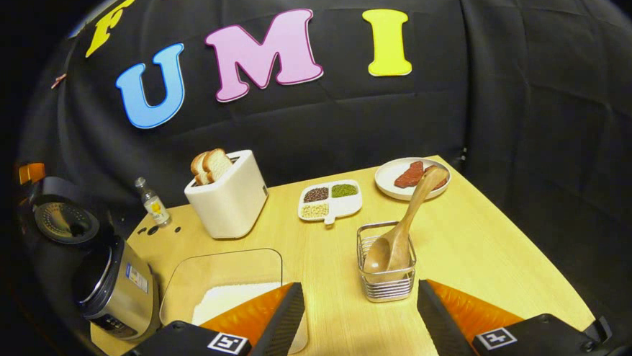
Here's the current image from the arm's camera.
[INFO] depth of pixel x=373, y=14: 582 mm.
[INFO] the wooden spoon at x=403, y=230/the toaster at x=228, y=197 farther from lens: The toaster.
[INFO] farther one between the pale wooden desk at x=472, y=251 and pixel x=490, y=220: Pixel x=490, y=220.
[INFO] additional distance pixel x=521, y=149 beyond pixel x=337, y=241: 157 mm.
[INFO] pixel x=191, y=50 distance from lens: 571 mm.
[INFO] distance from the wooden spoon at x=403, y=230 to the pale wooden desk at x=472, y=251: 165 mm.
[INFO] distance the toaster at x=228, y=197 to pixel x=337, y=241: 251 mm.
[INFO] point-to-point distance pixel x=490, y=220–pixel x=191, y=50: 994 mm.
